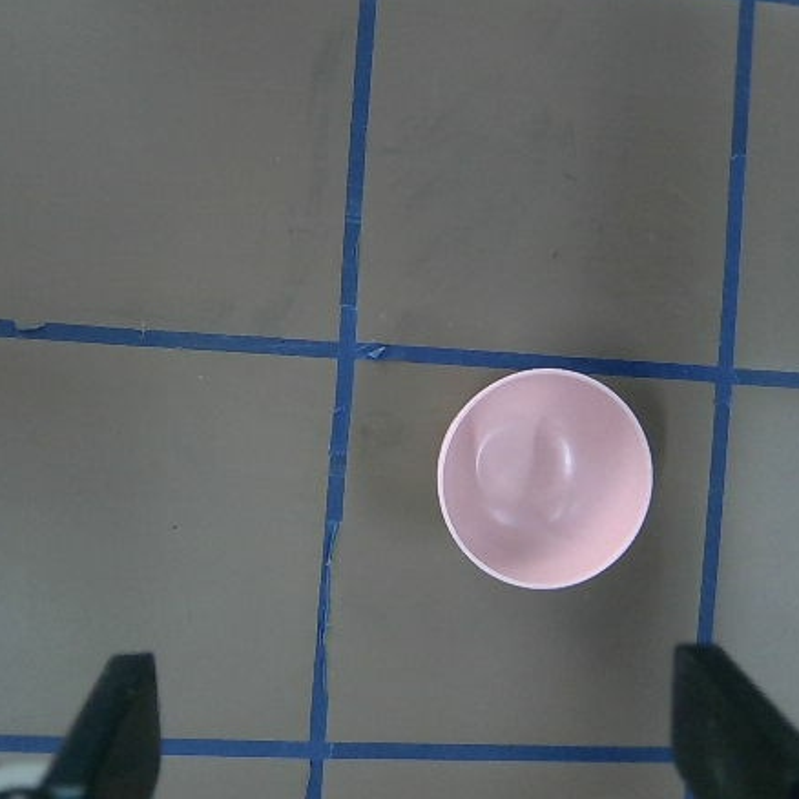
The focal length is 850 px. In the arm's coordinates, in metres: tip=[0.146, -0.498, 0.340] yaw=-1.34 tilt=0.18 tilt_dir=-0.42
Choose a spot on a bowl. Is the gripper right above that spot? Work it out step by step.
Bowl: at (544, 469)
Spot straight below the gripper: (309, 488)
Error right in the image ≈ 0.140 m
Error up in the image ≈ 0.007 m
Image right, in the arm's axes = (cos(yaw), sin(yaw)) = (cos(-1.34), sin(-1.34)) = (0.229, -0.973)
Image up, in the arm's axes = (-sin(yaw), cos(yaw)) = (0.973, 0.229)
Move = error right × image right + error up × image up = 0.140 × (0.229, -0.973) + 0.007 × (0.973, 0.229) = (0.039, -0.135) m
Goal = tip + move = (0.146, -0.498) + (0.039, -0.135) = (0.185, -0.633) m
Length of the move = √(0.039² + (-0.135)²) = 0.141 m
Lined up (within 0.02 m)? 0.141 ≥ 0.02, so no
